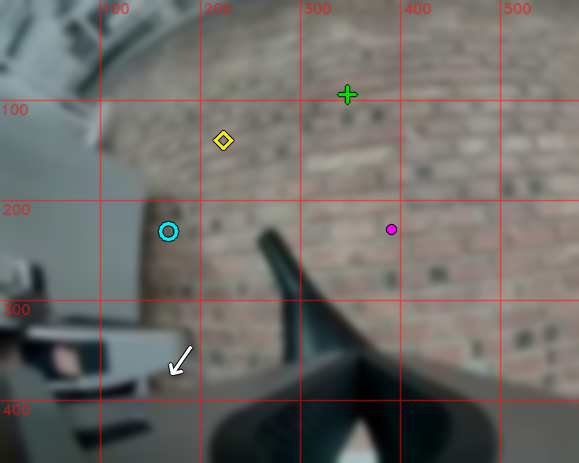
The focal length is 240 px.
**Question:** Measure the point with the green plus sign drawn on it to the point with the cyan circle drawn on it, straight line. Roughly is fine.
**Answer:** 65cm

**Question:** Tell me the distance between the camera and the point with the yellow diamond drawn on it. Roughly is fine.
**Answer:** 72cm

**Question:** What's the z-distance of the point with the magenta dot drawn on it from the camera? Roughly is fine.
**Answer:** 48cm

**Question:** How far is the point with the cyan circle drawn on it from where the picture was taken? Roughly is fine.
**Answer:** 74cm

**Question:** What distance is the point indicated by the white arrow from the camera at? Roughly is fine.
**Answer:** 66cm

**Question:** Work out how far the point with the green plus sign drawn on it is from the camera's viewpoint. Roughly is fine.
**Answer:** 58cm

